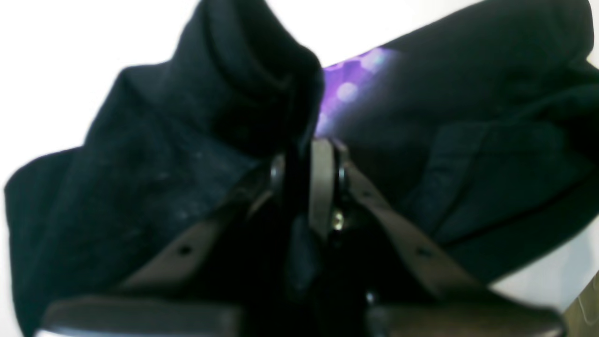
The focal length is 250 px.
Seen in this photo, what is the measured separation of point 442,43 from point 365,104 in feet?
0.207

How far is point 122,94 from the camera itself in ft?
0.456

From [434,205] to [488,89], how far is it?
7.9 centimetres

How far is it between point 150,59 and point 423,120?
171 millimetres

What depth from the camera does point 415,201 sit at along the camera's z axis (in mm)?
136

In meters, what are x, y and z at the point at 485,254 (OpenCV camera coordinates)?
(0.094, 0.043, 0.131)

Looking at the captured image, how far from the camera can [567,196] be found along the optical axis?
137 mm

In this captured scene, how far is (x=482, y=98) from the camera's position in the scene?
14.8 cm

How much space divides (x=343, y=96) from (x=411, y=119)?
1.61 inches

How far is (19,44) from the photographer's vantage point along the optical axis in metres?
0.160

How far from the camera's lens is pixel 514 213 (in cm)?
13.4

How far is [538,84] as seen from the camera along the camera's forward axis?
14.9cm

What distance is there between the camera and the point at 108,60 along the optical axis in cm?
15.9

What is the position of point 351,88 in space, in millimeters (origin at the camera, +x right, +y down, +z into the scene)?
(27, -48, 147)

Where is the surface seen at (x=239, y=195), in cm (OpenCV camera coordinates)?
(-2.2, 0.8, 8.6)

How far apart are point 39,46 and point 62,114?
0.052 m

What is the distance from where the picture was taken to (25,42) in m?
0.160

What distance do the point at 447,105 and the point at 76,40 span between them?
235 millimetres
